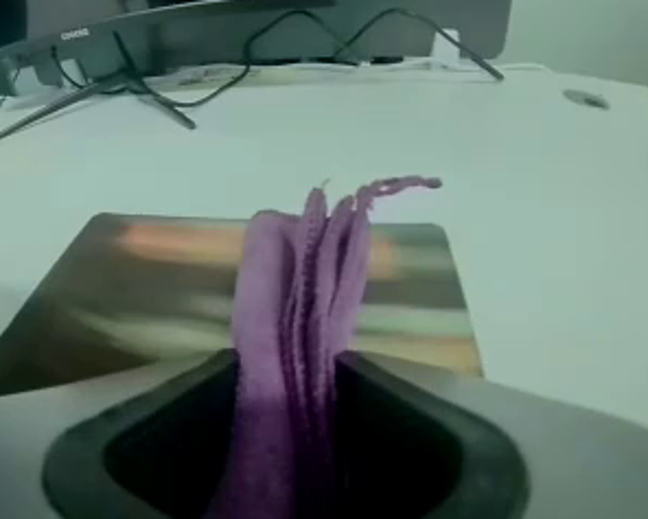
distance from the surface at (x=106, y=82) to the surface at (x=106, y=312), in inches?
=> 15.5 inches
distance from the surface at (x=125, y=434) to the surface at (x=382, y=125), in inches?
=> 11.7 inches
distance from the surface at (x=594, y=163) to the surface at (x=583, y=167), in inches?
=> 0.8 inches
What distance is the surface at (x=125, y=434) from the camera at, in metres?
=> 0.060 metres
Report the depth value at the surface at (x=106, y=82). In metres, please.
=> 0.361 metres
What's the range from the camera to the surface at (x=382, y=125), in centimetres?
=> 29.0 centimetres
